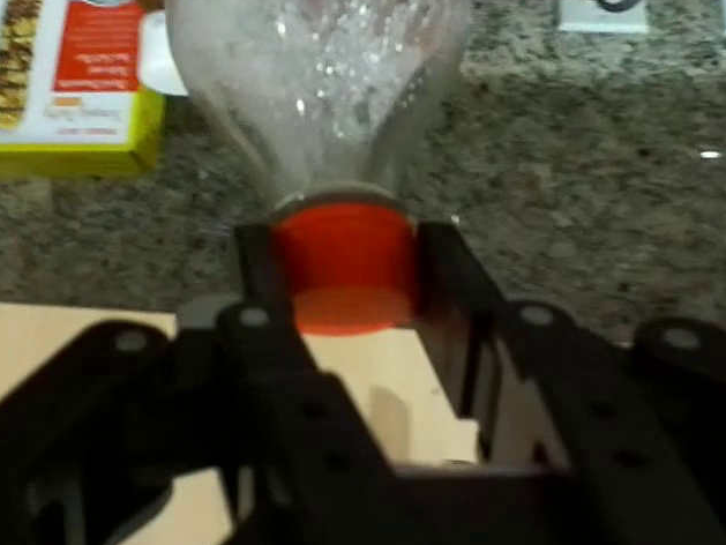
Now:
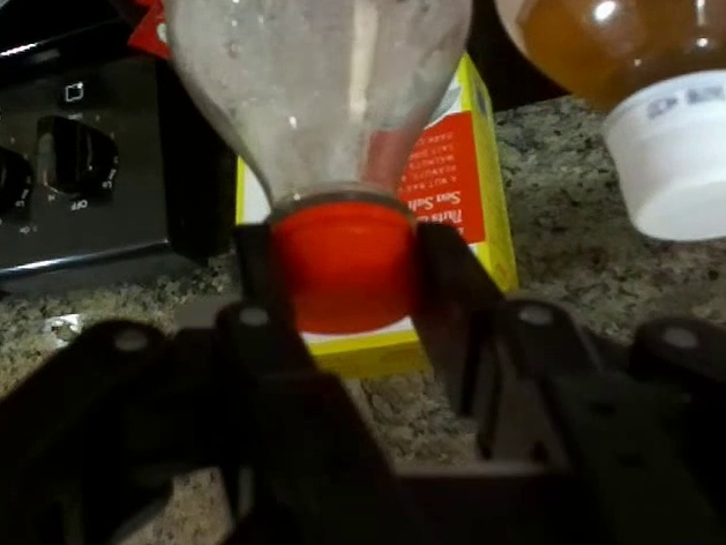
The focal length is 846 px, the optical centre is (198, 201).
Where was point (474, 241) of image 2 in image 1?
[130, 90]
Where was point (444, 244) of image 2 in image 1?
on the gripper
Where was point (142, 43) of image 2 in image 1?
out of view
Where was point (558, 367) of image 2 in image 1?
on the gripper
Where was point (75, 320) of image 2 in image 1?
out of view
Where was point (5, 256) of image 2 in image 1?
out of view
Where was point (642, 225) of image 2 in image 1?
[141, 85]
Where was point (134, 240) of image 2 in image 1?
out of view
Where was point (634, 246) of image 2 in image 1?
hidden
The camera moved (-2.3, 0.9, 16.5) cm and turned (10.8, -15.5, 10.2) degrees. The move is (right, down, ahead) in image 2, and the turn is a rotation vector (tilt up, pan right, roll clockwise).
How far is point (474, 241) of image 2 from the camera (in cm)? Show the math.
Match in image 1: (130, 90)
Lens distortion: small
With the camera's turn undone = (130, 90) rotated by (-10.8, 15.5, -10.2) degrees = (356, 243)
Disparity in x = 356 - 474 = -118 px
Pixels from centre = 356 - 198 = 158 px
Depth = (focal length · move right - pixels from centre · move ahead) / disparity = (846 · (-2.3) - 158 · 16.5) / (-118) = (-1945.8 - 2607) / (-118) = -4552.8 / (-118) = 38.6 cm
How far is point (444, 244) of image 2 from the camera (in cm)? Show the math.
Match in image 1: it moves with the camera, so can't triangulate
Depth by eye ≈ 15.8 cm
